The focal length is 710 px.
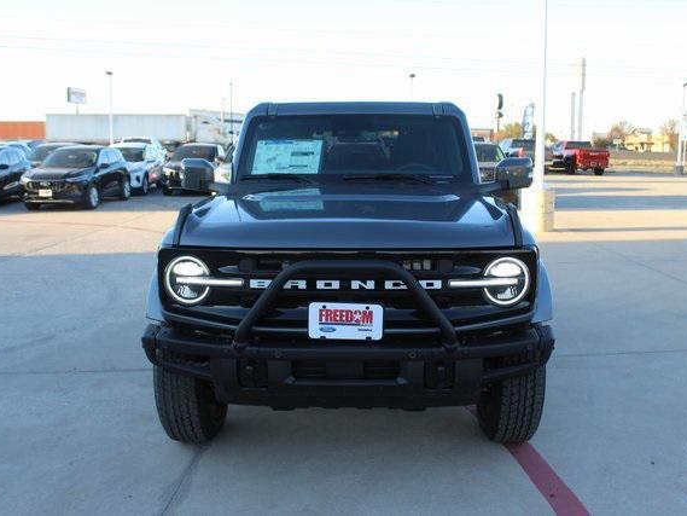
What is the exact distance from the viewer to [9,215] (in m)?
16.1

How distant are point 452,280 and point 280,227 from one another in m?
0.83

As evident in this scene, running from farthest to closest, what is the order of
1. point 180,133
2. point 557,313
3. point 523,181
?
1. point 180,133
2. point 557,313
3. point 523,181

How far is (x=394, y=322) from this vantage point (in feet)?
10.5

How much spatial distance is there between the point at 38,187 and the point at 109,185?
2.27 meters

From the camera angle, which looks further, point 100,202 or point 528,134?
point 528,134

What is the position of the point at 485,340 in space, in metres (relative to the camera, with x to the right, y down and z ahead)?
(0.65, 0.38, 3.24)

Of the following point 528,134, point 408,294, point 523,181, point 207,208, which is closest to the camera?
point 408,294

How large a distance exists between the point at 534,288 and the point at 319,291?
102cm

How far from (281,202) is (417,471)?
1.59 m

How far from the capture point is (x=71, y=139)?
192ft

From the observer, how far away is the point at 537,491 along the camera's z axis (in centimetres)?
342

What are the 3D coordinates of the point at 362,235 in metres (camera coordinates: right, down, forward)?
(0.09, -0.10, 3.21)

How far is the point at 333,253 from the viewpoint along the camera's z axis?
320 cm

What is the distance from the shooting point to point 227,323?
3.26 m

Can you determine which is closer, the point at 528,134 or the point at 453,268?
the point at 453,268

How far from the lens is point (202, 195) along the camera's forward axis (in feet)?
69.6

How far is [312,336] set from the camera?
3147mm

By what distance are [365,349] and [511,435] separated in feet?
3.98

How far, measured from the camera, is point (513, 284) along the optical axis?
10.8 ft

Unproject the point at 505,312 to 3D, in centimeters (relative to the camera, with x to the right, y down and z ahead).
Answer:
(75, 25, 328)

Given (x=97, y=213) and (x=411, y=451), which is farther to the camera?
(x=97, y=213)

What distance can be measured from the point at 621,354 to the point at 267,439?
306cm
